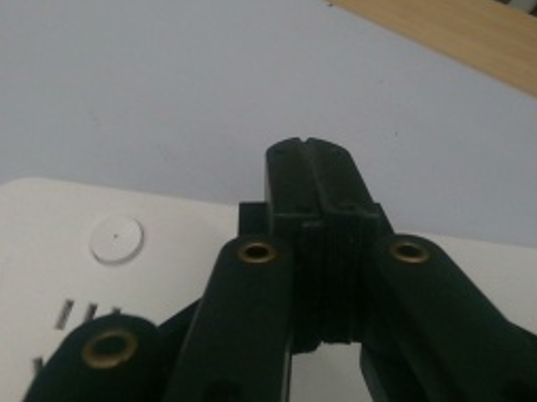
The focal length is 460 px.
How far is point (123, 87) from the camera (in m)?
0.212
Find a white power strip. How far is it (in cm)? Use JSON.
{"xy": [64, 250], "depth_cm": 12.8}
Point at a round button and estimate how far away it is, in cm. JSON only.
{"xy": [117, 235], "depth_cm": 13.1}
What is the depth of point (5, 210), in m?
0.135
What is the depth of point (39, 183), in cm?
14.2
